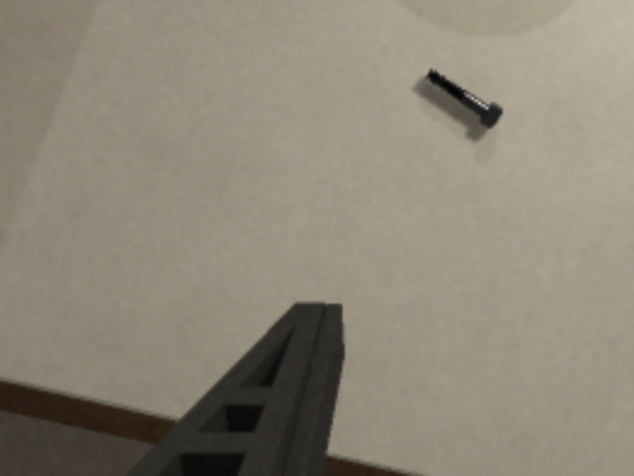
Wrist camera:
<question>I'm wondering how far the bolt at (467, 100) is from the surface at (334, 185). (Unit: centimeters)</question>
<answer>Roughly 6.5 cm in a straight line.</answer>
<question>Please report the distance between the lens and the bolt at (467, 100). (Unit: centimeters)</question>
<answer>Roughly 28.7 cm.</answer>
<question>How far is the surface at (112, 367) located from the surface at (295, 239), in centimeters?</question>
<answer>About 8.3 cm apart.</answer>
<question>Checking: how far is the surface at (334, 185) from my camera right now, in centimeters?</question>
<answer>It's about 29.3 cm away.</answer>
